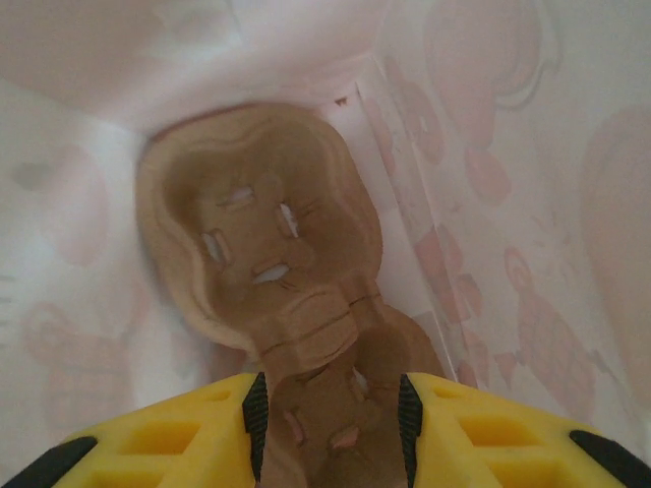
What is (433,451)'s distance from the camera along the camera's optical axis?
6.7 centimetres

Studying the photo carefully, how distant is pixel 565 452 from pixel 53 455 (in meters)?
0.075

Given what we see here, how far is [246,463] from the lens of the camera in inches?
2.97

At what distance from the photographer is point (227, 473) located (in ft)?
0.209

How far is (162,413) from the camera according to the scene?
7.2cm

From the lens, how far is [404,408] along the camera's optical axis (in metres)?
0.090

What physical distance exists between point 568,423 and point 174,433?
68 mm

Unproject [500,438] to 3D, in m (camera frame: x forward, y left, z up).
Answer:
(0.071, -0.031, -0.035)

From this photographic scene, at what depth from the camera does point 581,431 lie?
6.4 cm

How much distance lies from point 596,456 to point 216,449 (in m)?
0.056

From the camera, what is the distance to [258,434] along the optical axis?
0.086m

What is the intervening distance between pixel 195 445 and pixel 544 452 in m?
0.052

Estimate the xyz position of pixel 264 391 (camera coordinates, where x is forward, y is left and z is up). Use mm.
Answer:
(91, 14, -34)

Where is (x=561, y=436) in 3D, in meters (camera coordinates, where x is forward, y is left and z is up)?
(0.062, -0.037, -0.030)

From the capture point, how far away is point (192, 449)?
2.37 inches

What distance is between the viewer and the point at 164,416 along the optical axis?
71 mm
